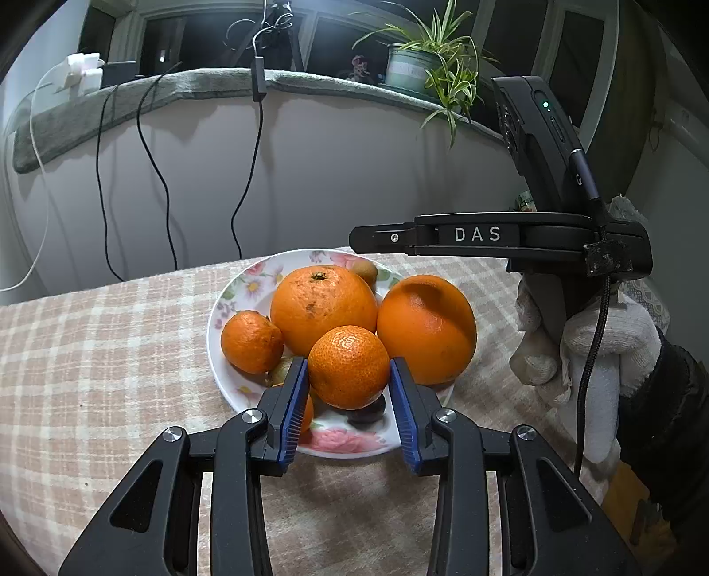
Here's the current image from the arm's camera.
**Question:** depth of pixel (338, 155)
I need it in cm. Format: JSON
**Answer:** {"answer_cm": 40.2}

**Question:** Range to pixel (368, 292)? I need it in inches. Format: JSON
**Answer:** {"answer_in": 7.1}

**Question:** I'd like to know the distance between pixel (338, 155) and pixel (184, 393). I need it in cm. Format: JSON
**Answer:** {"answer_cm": 39.7}

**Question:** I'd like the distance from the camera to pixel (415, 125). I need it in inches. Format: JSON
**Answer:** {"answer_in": 16.0}

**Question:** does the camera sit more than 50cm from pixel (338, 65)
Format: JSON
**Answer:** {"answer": true}

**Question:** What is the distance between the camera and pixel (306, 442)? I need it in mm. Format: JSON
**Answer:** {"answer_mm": 125}

